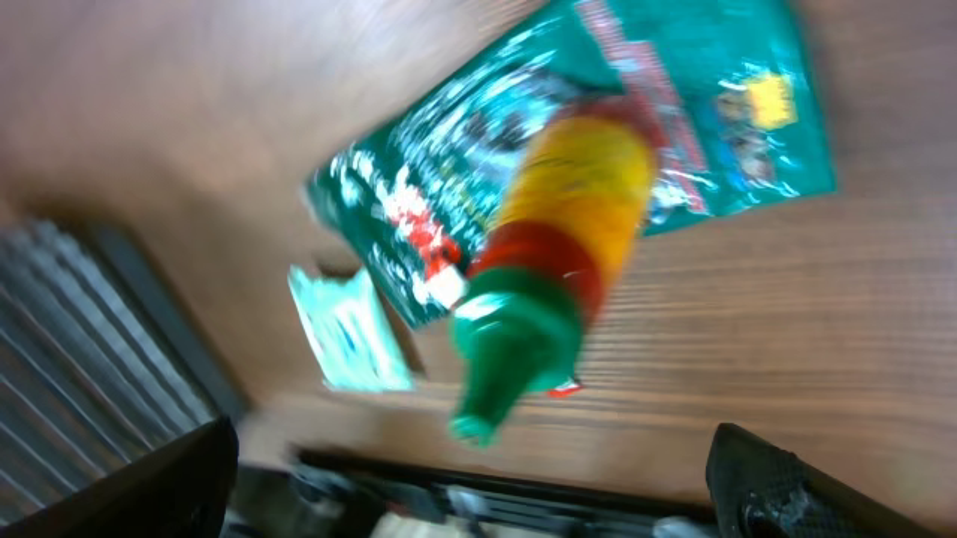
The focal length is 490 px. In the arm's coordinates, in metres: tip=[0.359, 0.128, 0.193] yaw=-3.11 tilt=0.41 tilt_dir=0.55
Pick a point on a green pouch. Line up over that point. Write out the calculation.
Green pouch: pixel (703, 57)
Going straight down, the gripper lands at: (573, 218)
Error right in the picture ≈ 0.032 m
Error up in the picture ≈ 0.037 m
Picture right, in the arm's axes = (cos(yaw), sin(yaw)) = (cos(-3.11), sin(-3.11)) = (-1.000, -0.032)
Picture up, in the arm's axes = (-sin(yaw), cos(yaw)) = (0.032, -1.000)
Move = error right * picture right + error up * picture up = 0.032 * (-1.000, -0.032) + 0.037 * (0.032, -1.000) = (-0.031, -0.038) m
Goal = tip + move = (0.359, 0.128) + (-0.031, -0.038) = (0.328, 0.090) m
Distance to move = sqrt((-0.031)^2 + (-0.038)^2) = 0.049 m
Lined up before moving (within 0.02 m)? 0.049 >= 0.02, so no
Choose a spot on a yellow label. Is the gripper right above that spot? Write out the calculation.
Yellow label: pixel (769, 87)
Going straight down, the gripper lands at: (573, 218)
Error right in the picture ≈ 0.061 m
Error up in the picture ≈ 0.027 m
Picture right, in the arm's axes = (cos(yaw), sin(yaw)) = (cos(-3.11), sin(-3.11)) = (-1.000, -0.032)
Picture up, in the arm's axes = (-sin(yaw), cos(yaw)) = (0.032, -1.000)
Move = error right * picture right + error up * picture up = 0.061 * (-1.000, -0.032) + 0.027 * (0.032, -1.000) = (-0.060, -0.029) m
Goal = tip + move = (0.359, 0.128) + (-0.060, -0.029) = (0.299, 0.099) m
Distance to move = sqrt((-0.060)^2 + (-0.029)^2) = 0.067 m
Lined up (within 0.02 m)? 0.067 >= 0.02, so no
